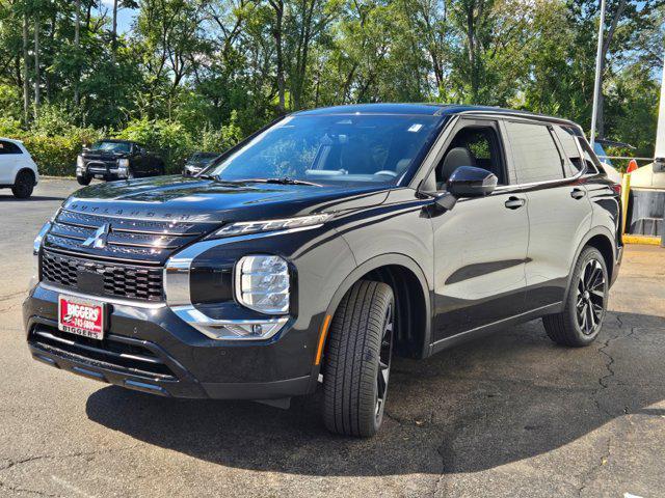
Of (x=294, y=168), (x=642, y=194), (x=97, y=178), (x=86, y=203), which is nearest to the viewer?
(x=86, y=203)

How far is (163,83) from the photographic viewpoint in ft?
150

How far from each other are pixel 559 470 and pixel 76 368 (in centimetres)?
231

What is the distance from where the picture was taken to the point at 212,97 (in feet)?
147

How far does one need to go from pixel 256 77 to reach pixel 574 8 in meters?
19.8

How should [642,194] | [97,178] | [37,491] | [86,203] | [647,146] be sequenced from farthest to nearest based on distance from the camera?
1. [647,146]
2. [97,178]
3. [642,194]
4. [86,203]
5. [37,491]

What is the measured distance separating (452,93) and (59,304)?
40.9 metres

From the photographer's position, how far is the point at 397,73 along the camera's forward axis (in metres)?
51.2

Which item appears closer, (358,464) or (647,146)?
(358,464)

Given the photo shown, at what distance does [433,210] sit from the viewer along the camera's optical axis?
4105 millimetres

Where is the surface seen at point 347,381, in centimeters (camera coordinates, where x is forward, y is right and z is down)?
(355, 7, 63)

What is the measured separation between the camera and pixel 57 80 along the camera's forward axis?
41406 millimetres

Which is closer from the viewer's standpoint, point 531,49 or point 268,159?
point 268,159

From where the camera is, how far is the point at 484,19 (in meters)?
43.0

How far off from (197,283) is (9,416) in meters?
1.53

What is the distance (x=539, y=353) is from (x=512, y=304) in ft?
3.27

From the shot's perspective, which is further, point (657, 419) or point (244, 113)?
point (244, 113)

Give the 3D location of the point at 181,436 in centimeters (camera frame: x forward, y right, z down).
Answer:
(377, -76, 94)

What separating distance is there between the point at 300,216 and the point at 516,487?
5.04 feet

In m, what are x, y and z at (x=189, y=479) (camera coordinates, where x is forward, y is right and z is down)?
(3.28, -0.63, 1.01)

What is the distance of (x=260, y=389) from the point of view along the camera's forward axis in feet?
10.9

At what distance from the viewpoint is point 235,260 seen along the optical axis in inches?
127

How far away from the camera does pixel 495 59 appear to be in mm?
43938
